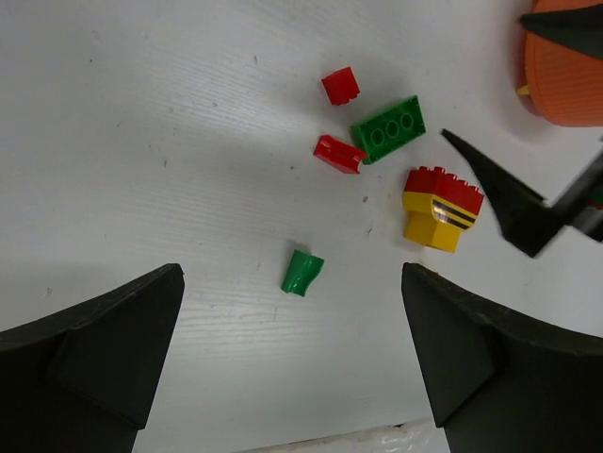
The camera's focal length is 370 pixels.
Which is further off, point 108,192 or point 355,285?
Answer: point 355,285
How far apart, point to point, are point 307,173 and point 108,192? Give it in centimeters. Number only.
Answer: 12.9
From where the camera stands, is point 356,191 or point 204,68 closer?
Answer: point 204,68
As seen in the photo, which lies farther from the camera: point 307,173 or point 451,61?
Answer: point 451,61
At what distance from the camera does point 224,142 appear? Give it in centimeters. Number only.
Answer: 23.3
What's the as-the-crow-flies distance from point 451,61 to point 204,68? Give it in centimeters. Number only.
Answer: 21.9
